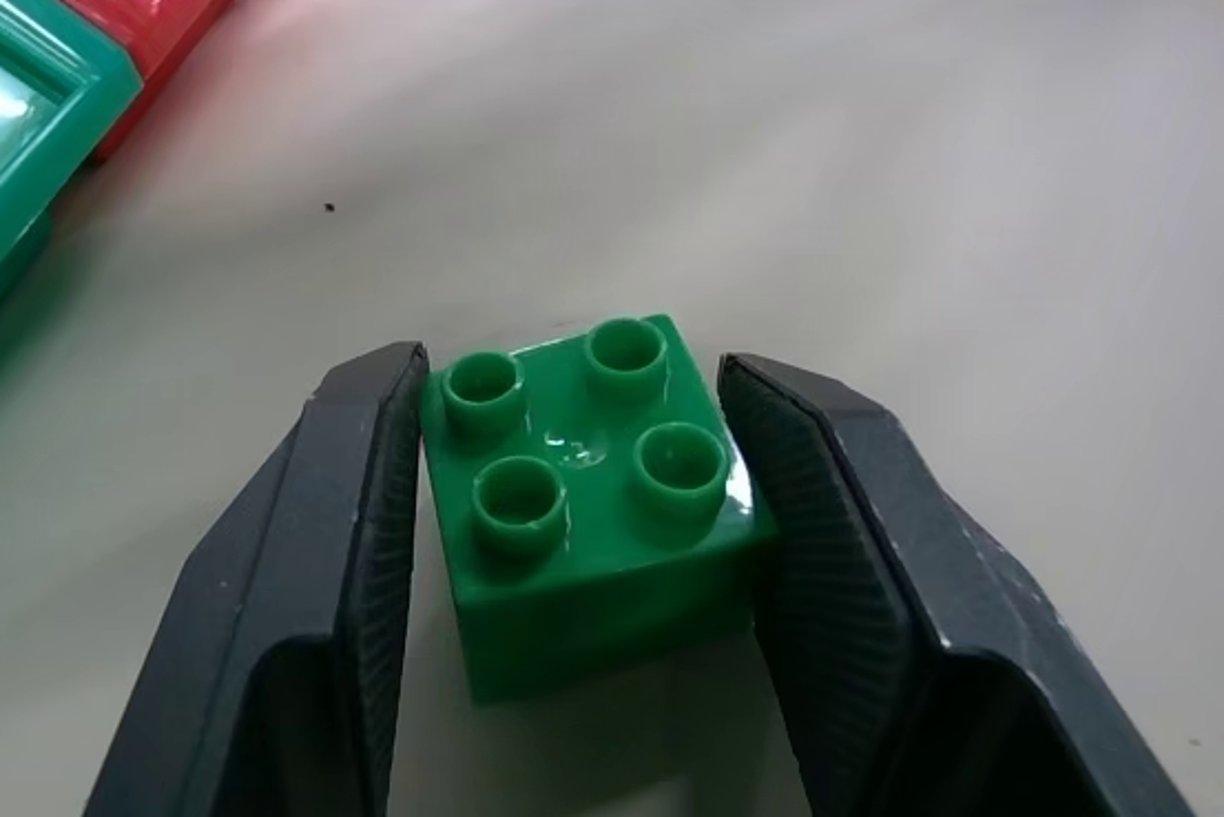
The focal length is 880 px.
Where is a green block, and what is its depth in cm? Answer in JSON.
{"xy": [585, 501], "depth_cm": 8.7}
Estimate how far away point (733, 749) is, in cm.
8.4
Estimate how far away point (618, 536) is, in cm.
8.4
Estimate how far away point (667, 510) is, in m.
0.082
